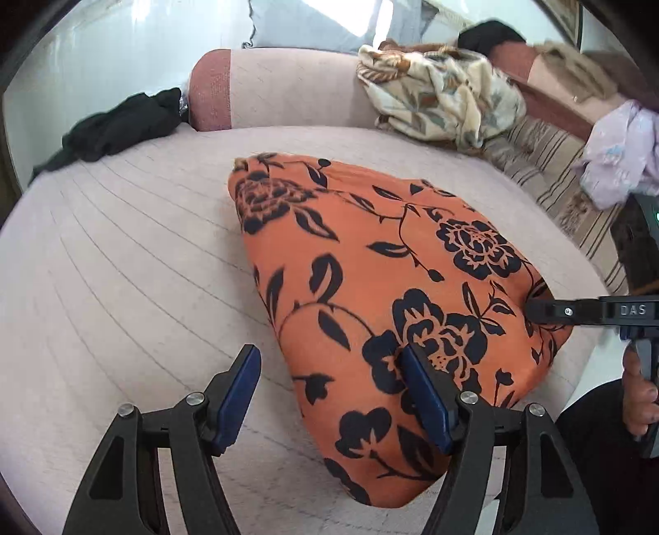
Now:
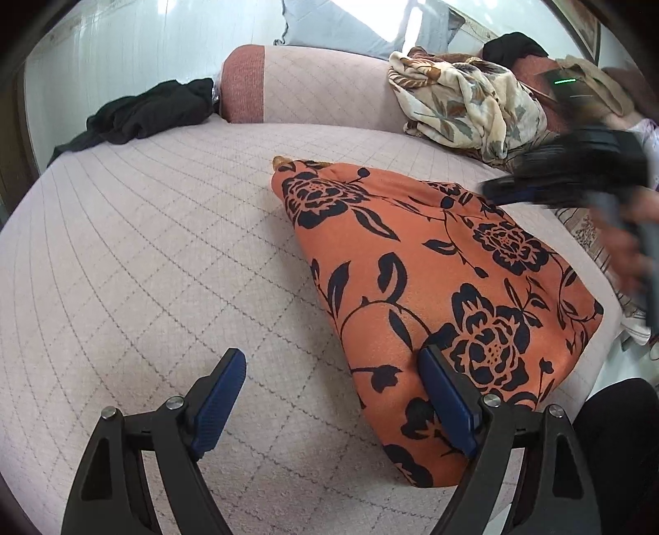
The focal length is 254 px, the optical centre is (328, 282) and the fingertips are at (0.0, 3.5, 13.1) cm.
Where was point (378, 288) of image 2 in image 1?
[309, 290]
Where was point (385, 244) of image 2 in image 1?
[322, 245]
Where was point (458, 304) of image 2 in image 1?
[399, 312]
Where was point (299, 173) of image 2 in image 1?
[251, 173]
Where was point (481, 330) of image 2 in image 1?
[423, 340]
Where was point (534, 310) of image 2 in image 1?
[496, 316]
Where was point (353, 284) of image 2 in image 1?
[287, 289]
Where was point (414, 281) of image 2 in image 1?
[350, 285]
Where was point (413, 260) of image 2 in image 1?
[353, 263]
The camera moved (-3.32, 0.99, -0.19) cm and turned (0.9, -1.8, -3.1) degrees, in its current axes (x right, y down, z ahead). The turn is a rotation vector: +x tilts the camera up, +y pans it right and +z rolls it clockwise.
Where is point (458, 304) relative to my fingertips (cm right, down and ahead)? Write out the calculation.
In image 1: (399, 312)
Lens distortion: too large to triangulate
Depth: about 12.5 cm
Right of the camera: about 7.1 cm
Down from the camera: about 1.2 cm
From the fingertips = (right, down, depth) - fingertips = (7.1, 1.2, 12.5) - (0.0, 3.5, 13.1) = (7.1, -2.3, -0.6) cm
Would the fingertips close on that exact spot? no
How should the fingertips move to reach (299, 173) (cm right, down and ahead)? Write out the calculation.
In image 1: (251, 173)
Lens distortion: too large to triangulate
Depth: about 18.8 cm
Right of the camera: about -2.3 cm
Down from the camera: about -8.7 cm
From the fingertips = (right, down, depth) - fingertips = (-2.3, -8.7, 18.8) - (0.0, 3.5, 13.1) = (-2.3, -12.2, 5.7) cm
Would the fingertips close on that exact spot? no
